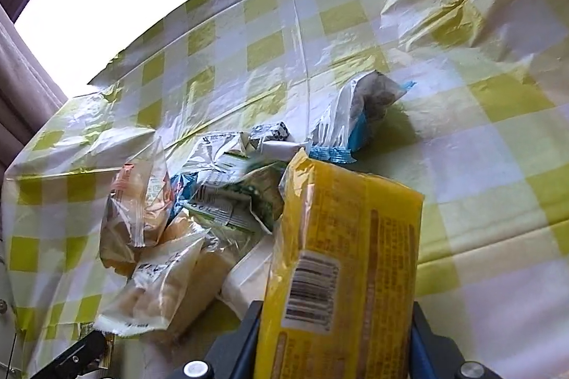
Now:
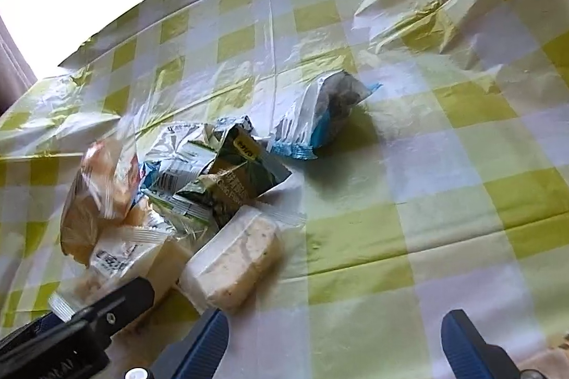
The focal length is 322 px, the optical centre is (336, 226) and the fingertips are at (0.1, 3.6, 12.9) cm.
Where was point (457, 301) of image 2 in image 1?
[504, 302]
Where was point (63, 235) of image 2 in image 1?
[103, 251]
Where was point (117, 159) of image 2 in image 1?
[148, 178]
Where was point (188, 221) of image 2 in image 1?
[229, 231]
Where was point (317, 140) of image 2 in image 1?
[354, 143]
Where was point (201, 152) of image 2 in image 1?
[237, 162]
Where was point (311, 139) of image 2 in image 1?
[348, 142]
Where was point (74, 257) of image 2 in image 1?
[116, 270]
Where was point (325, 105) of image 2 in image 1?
[360, 106]
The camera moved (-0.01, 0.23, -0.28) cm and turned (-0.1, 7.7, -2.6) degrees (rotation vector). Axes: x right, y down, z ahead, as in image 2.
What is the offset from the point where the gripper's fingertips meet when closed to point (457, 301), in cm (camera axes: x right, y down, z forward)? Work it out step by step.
In image 1: (504, 302)
Lens distortion: too large to triangulate
Depth by eye ≈ 14.6 cm
Right of the camera ≈ 5.9 cm
Down from the camera ≈ 3.6 cm
From the fingertips = (right, down, depth) − fingertips = (5.9, 3.6, 14.6) − (0.1, 3.6, 12.9) = (5.8, 0.0, 1.7) cm
Between the fingers? no
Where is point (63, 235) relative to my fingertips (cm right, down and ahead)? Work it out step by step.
In image 1: (103, 251)
Lens distortion: too large to triangulate
Depth by eye ≈ 18.7 cm
Right of the camera ≈ -21.6 cm
Down from the camera ≈ 0.7 cm
From the fingertips = (right, down, depth) − fingertips = (-21.6, 0.7, 18.7) − (0.1, 3.6, 12.9) = (-21.7, -2.9, 5.8) cm
Between the fingers? no
